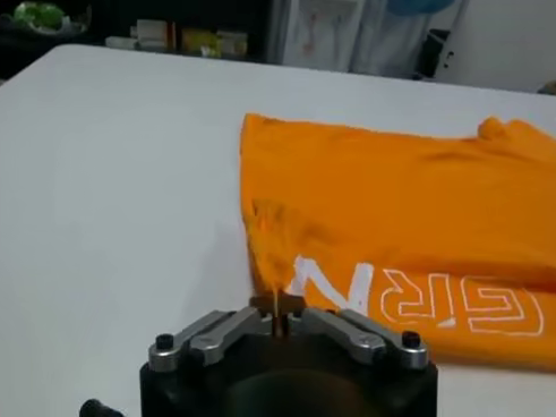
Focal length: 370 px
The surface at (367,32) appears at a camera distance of 1910 mm.
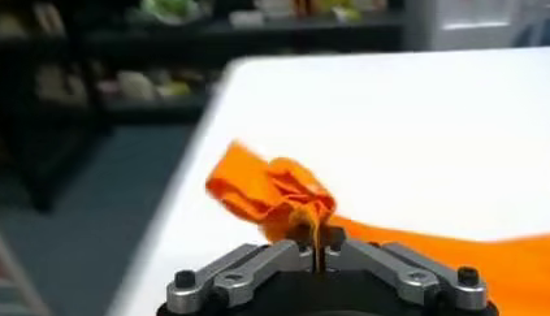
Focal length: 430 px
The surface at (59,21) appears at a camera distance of 1849 mm.
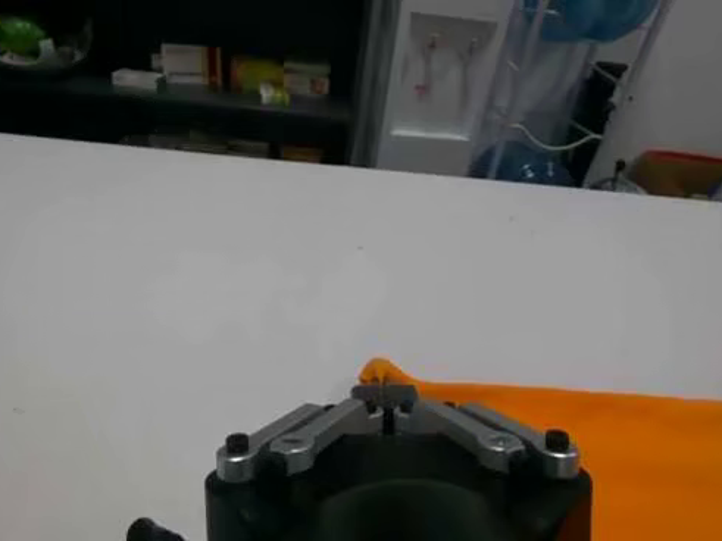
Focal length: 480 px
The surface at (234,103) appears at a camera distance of 1414 mm.
